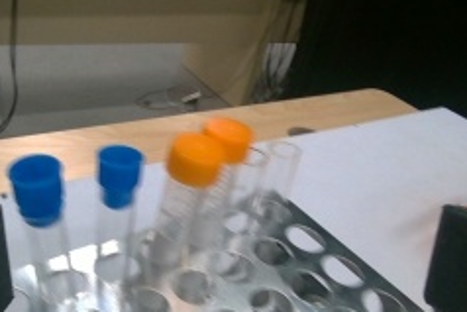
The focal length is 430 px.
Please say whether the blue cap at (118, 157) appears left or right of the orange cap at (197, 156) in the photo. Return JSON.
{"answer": "left"}

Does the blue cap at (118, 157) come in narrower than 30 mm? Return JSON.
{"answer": true}

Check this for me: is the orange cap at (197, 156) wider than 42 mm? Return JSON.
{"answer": false}

